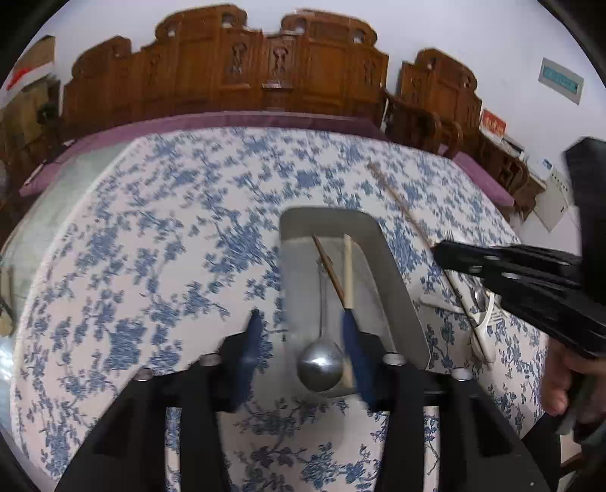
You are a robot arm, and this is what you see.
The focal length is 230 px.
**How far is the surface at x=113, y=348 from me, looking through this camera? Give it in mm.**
roughly 176 mm

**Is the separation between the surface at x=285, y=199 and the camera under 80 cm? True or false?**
true

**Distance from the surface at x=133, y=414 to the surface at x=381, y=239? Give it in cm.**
roughly 27.4 cm

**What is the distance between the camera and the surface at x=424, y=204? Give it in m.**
roughly 0.429 m

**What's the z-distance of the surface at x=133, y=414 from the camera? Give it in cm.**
roughly 4.5 cm

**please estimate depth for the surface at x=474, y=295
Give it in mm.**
roughly 292 mm

